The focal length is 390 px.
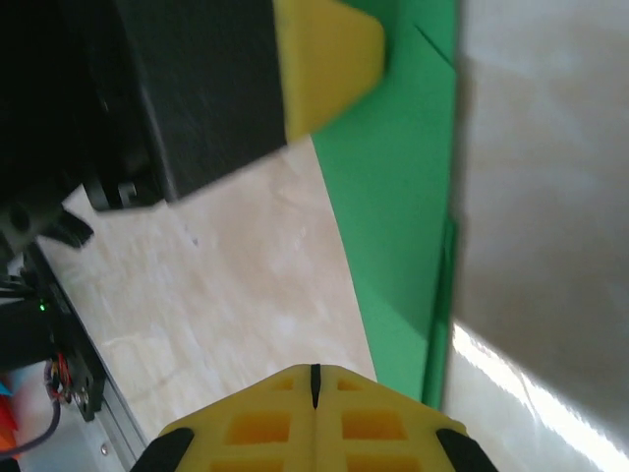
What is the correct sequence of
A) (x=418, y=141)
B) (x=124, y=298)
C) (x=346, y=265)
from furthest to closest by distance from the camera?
(x=124, y=298)
(x=346, y=265)
(x=418, y=141)

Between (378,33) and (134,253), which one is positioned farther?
(134,253)

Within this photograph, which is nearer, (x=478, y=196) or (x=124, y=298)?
(x=478, y=196)

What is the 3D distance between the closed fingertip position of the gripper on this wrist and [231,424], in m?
0.029

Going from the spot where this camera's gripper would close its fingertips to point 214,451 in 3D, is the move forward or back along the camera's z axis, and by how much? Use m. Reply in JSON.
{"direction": "back", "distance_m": 0.034}

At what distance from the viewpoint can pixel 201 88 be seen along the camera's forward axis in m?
0.084

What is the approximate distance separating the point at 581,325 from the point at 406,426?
2.13 inches

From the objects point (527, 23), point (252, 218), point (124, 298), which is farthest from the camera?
point (124, 298)

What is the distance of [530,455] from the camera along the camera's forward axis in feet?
0.332

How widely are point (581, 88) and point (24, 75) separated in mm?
116

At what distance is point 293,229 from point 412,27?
0.078 m

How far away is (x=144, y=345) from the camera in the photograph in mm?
256

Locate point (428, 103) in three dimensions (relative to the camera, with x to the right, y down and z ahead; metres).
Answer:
(0.031, -0.037, 0.106)

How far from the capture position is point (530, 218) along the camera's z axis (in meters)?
0.093

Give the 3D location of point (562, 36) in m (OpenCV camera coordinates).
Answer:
(0.055, -0.045, 0.084)

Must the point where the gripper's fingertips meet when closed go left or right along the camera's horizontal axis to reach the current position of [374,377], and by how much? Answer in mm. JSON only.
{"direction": "right", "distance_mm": 20}

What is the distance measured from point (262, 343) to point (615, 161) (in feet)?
0.457

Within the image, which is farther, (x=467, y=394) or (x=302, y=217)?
(x=302, y=217)

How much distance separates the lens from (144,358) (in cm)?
25.9

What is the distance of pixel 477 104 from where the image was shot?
3.85 inches

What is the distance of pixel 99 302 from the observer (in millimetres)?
302

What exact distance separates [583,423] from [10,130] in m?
0.141

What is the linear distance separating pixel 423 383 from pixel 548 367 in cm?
3.6

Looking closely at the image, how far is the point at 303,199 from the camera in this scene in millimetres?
143

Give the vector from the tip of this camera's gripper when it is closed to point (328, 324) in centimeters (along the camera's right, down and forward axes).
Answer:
(0.5, -0.4, 4.9)

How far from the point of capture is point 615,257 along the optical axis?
0.083 meters

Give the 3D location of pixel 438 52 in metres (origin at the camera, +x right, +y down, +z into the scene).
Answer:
(0.033, -0.050, 0.101)
